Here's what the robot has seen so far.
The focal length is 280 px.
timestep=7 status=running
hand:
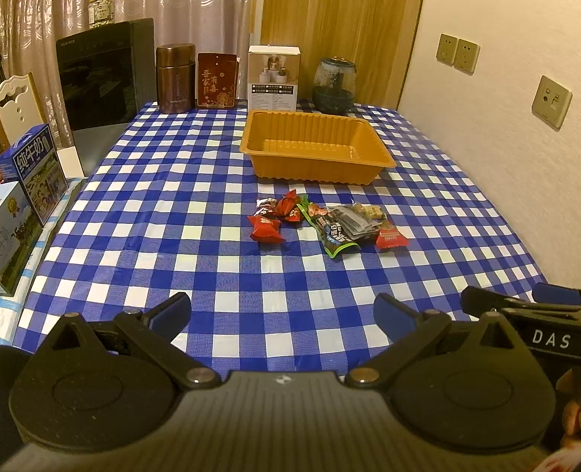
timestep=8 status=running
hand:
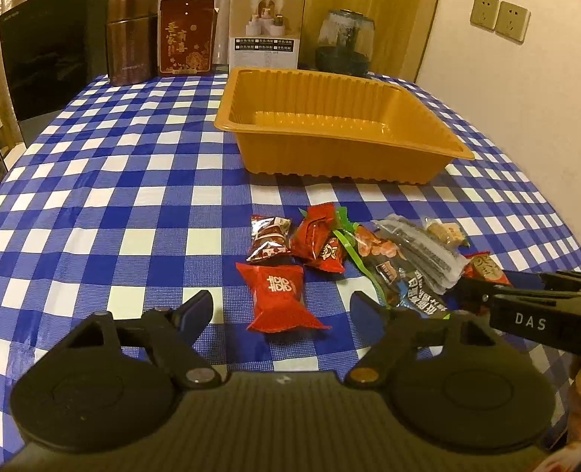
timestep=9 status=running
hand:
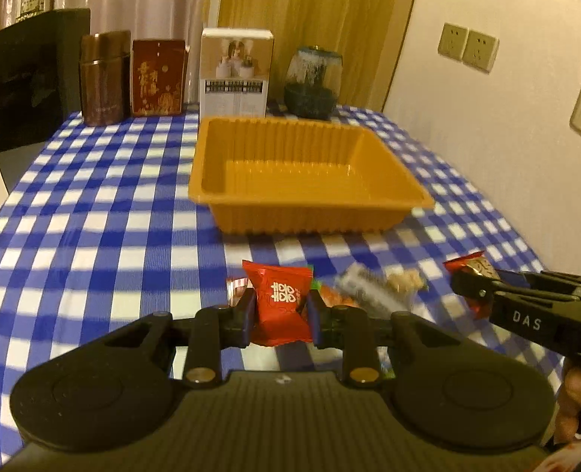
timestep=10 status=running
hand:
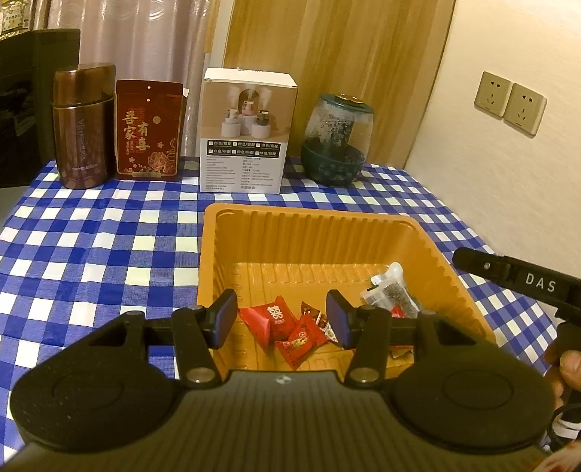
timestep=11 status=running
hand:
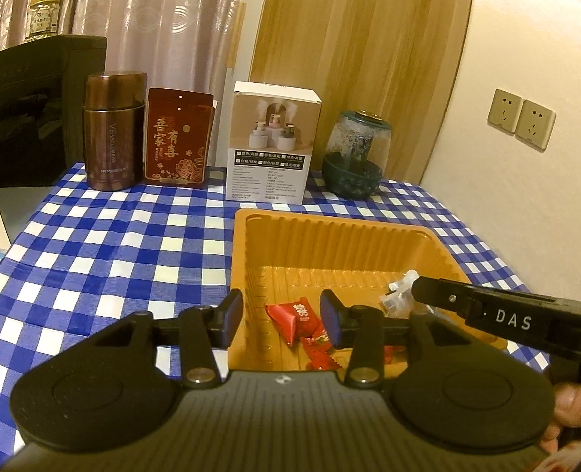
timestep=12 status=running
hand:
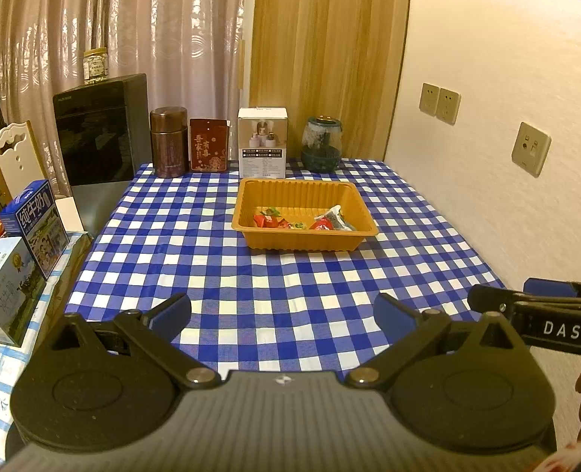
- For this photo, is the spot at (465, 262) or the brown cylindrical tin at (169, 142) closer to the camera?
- It looks like the spot at (465, 262) is nearer.
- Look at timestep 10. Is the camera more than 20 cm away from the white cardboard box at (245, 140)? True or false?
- true
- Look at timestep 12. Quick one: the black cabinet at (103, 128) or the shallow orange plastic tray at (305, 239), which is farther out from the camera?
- The more distant is the black cabinet.
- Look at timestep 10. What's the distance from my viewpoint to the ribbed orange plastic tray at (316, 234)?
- Its depth is about 32.7 cm.
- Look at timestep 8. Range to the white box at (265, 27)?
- It's roughly 39.9 cm from the lens.
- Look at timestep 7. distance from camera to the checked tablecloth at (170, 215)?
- 39.4 cm from the camera.
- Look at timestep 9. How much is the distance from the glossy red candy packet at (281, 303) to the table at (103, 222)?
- It comes to 24.7 cm.
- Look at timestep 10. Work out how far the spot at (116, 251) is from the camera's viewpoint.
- That's 28.4 cm.
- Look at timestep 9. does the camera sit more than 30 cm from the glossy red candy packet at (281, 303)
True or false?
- false
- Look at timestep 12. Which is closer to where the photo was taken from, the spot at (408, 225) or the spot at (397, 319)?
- The spot at (397, 319), it seems.
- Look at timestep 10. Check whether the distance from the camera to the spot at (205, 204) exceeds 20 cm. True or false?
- true
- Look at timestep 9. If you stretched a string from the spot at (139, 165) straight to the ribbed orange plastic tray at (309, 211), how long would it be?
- I get 26.6 cm.
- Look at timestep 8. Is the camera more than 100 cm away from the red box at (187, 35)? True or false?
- false
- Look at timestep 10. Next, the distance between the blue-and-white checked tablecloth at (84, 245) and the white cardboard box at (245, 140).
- Close to 26.6 cm.
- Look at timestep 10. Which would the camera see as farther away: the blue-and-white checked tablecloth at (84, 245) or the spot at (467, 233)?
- The spot at (467, 233) is farther.
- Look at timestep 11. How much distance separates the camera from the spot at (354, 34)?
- 44.4 cm from the camera.
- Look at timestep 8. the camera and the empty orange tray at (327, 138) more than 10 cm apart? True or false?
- true
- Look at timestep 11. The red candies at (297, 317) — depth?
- The red candies at (297, 317) sits about 24.5 cm away.
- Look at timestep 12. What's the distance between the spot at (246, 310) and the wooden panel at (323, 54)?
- They're about 75.2 cm apart.
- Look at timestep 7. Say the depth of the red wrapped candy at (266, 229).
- The red wrapped candy at (266, 229) sits about 35.8 cm away.
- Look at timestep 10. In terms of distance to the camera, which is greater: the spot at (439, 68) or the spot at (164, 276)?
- The spot at (439, 68) is farther.
